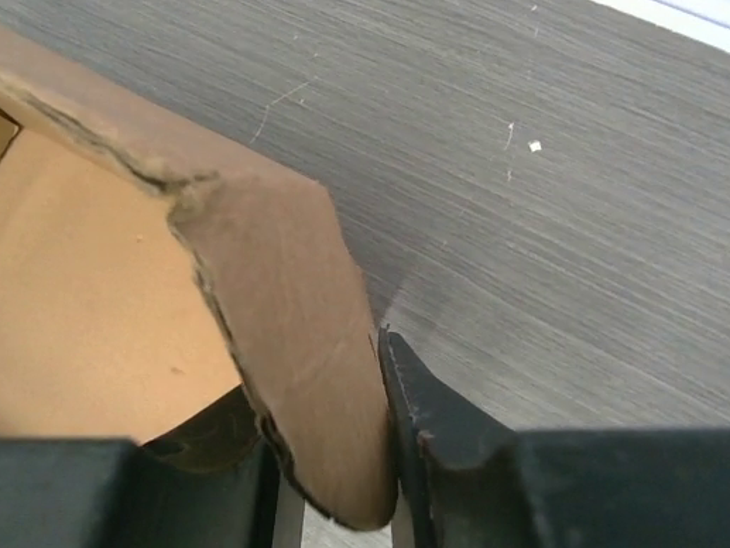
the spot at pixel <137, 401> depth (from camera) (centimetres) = 33.0
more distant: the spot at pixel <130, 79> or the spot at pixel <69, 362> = spot at pixel <130, 79>
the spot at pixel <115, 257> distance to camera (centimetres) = 34.4
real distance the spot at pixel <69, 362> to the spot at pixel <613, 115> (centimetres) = 36.6
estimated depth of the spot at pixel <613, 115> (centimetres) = 33.9
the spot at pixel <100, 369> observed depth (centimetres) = 33.4
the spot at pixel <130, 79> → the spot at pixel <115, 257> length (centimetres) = 13.8
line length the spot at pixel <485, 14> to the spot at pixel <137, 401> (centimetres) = 33.0
